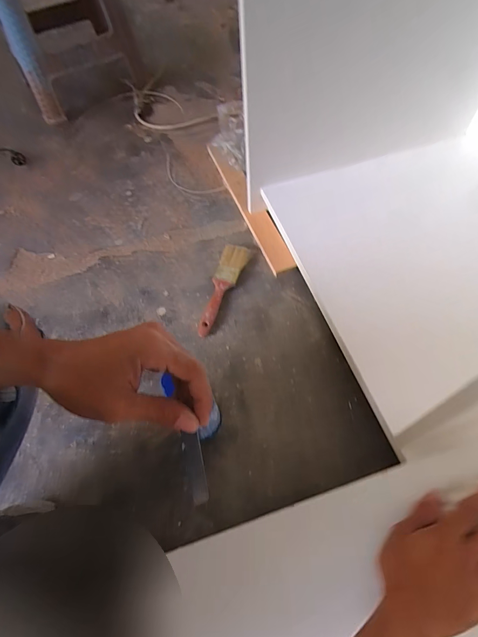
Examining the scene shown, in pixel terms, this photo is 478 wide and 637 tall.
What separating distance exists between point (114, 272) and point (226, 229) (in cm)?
26.5

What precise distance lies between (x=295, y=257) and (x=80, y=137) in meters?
0.81

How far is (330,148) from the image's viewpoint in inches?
27.02

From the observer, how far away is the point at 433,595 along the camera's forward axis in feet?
1.15

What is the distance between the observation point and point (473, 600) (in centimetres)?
35.2

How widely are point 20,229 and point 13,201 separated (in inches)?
3.67

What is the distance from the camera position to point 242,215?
32.33 inches

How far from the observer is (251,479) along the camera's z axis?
548 millimetres

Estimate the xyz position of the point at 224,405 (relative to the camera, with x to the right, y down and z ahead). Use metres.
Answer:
(-0.025, 0.149, 0.605)

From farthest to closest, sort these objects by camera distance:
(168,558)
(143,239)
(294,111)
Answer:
(143,239)
(294,111)
(168,558)

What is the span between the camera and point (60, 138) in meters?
1.07

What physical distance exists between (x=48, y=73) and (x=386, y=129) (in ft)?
3.10

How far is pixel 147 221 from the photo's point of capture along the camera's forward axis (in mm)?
834

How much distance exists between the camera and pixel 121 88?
1.08 metres

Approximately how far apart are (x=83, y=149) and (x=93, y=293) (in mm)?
563

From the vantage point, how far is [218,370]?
638 mm

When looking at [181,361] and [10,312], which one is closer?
[181,361]

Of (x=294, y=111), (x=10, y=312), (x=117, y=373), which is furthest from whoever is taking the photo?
(x=294, y=111)

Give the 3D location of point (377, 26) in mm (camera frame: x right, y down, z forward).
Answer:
(164, -347, 420)

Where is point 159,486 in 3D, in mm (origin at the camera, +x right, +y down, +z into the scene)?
(-123, 261, 549)

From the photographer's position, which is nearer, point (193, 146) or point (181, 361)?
point (181, 361)

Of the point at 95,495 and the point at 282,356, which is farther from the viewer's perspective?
the point at 282,356

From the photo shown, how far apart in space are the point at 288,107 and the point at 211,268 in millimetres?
332
